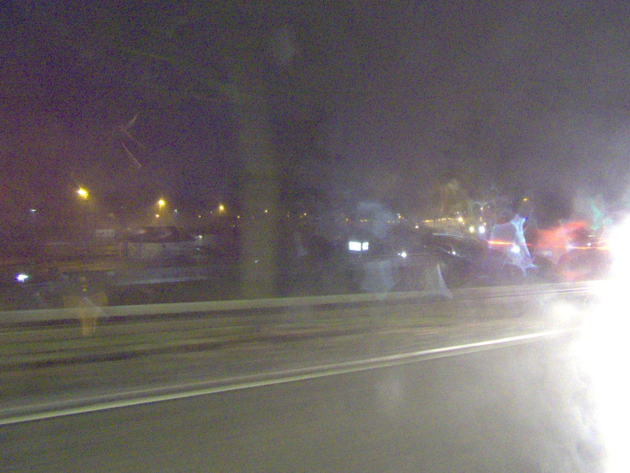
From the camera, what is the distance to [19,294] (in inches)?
314

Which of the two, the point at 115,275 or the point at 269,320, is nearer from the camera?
the point at 269,320

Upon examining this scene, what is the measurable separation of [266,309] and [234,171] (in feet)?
41.1

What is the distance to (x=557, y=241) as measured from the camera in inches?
695

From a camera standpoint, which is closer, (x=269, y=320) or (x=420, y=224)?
(x=269, y=320)

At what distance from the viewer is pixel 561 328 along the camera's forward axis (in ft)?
26.1

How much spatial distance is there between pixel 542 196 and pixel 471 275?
10276mm

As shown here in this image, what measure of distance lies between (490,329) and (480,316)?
130cm

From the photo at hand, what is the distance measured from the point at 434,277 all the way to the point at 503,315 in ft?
14.6

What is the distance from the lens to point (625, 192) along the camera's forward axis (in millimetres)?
12032

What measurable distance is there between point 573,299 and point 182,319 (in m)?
10.1

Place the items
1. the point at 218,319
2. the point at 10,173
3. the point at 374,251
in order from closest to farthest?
the point at 218,319
the point at 10,173
the point at 374,251

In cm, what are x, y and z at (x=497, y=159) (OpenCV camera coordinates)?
(713, -287, 1716)

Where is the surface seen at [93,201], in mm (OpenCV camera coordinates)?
(-4516, -686, 9490)

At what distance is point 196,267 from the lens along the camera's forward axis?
397 inches

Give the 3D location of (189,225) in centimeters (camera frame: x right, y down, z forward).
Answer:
(-279, -23, 1022)

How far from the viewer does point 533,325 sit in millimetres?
7803

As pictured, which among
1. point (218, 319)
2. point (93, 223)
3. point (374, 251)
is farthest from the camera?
point (374, 251)

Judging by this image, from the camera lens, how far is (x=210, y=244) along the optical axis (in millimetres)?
10486

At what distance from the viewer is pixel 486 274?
1391cm

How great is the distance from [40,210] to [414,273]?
953cm

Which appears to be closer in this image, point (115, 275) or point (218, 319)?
point (218, 319)

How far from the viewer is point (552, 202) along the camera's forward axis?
67.5 ft
